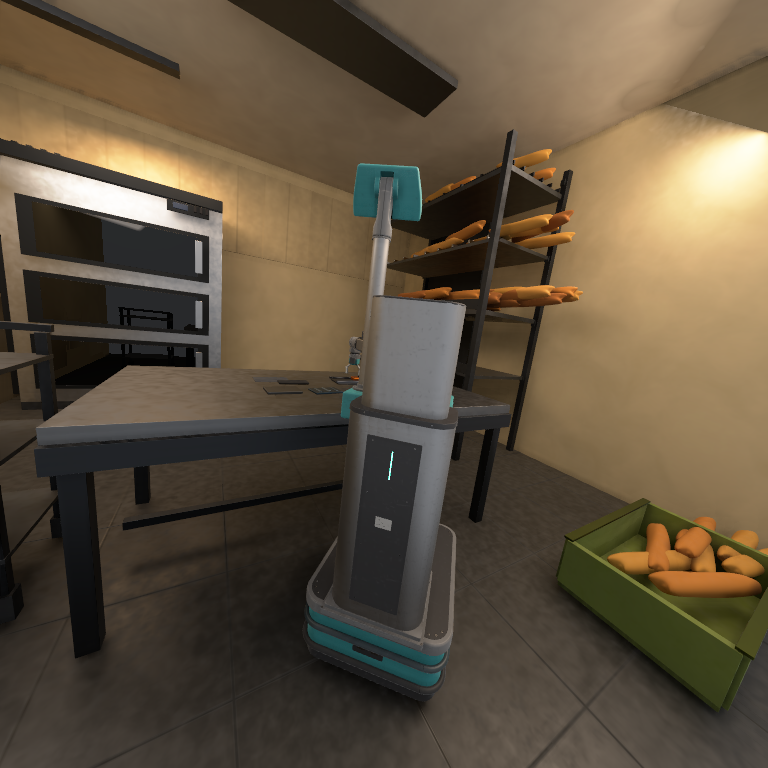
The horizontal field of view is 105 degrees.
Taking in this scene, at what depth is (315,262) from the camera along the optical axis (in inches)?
165.77

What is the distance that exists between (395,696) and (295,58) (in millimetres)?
3677

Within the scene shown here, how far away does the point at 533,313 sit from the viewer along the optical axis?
301.1 cm

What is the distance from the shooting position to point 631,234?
2.308m

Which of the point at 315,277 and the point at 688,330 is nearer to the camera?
the point at 688,330

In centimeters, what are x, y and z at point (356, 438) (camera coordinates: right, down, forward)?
(-7.4, 14.7, 78.3)

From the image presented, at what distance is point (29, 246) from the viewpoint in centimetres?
244.4

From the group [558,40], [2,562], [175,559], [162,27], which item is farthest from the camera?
[162,27]

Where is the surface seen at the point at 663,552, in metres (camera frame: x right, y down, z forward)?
(1.406, 0.848, 1.461)

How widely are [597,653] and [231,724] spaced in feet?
4.254

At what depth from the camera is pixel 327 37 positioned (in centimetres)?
189.7

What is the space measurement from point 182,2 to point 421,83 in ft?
5.256

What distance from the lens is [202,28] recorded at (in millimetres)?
2002

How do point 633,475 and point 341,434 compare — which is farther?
point 633,475

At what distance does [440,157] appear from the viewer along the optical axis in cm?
313.5

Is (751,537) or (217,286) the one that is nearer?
(751,537)

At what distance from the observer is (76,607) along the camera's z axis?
88.9 centimetres

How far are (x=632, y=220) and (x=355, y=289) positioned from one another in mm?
3359

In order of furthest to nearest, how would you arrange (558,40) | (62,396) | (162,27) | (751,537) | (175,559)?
(62,396) → (162,27) → (558,40) → (751,537) → (175,559)

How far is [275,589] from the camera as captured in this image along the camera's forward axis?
1.230m

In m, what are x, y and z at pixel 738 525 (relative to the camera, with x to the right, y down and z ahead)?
(2.234, 0.892, 1.831)

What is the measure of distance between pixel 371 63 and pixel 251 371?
7.590 feet

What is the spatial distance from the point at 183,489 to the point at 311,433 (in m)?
1.304
